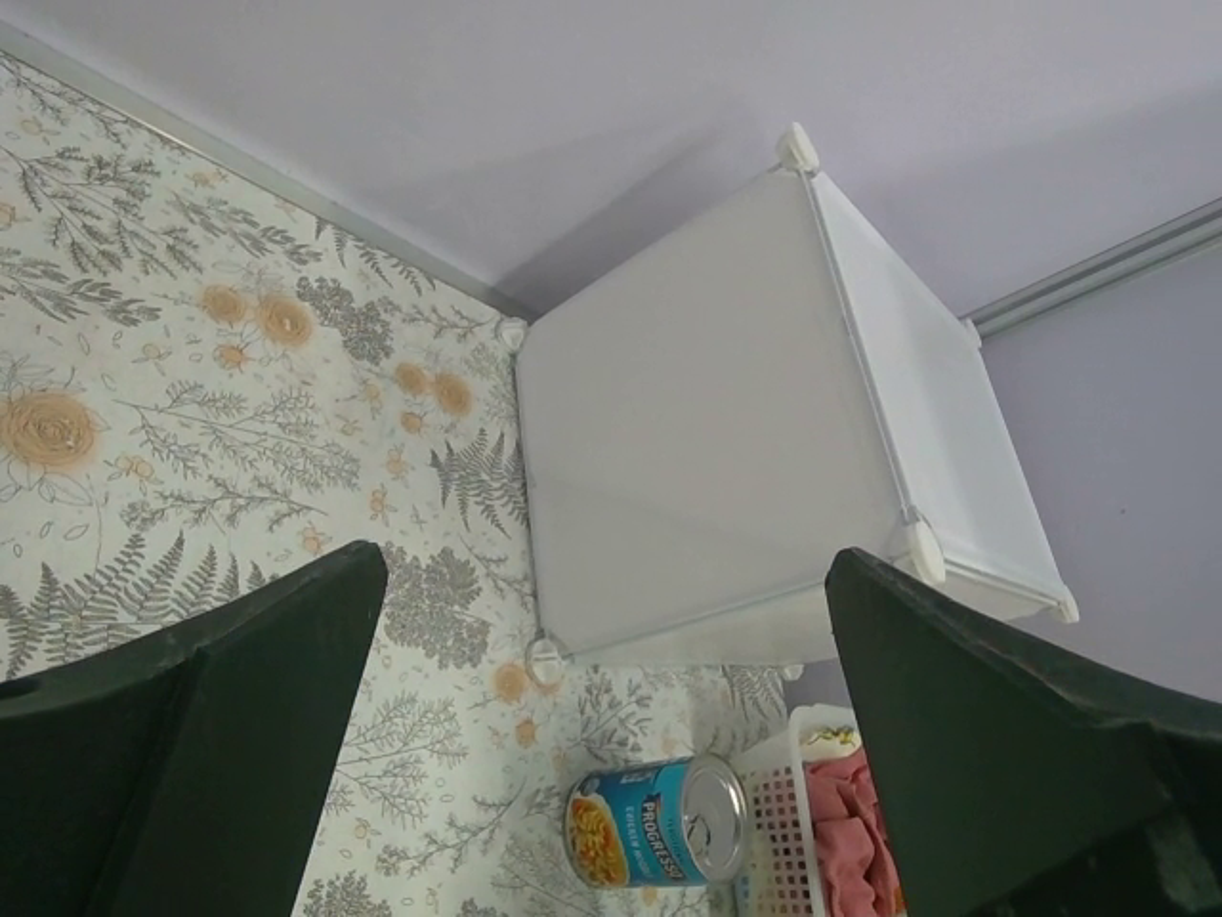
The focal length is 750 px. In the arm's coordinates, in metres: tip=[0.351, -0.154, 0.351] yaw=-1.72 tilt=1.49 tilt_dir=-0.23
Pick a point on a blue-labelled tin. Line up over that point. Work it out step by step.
Blue-labelled tin: pixel (663, 822)
Spot straight below the gripper: (43, 777)
Error right in the image ≈ 0.331 m
Error up in the image ≈ 0.007 m, ignoring height (the point only appears below the landing spot because of the viewpoint)
Image right, in the arm's axes = (cos(yaw), sin(yaw)) = (cos(-1.72), sin(-1.72)) = (-0.149, -0.989)
Image up, in the arm's axes = (-sin(yaw), cos(yaw)) = (0.989, -0.149)
Move = error right × image right + error up × image up = 0.331 × (-0.149, -0.989) + 0.007 × (0.989, -0.149) = (-0.042, -0.328) m
New position = tip + move = (0.351, -0.154) + (-0.042, -0.328) = (0.309, -0.482) m
Distance to move = √((-0.042)² + (-0.328)²) = 0.331 m
Already lined up (within 0.02 m)? 0.331 ≥ 0.02, so no
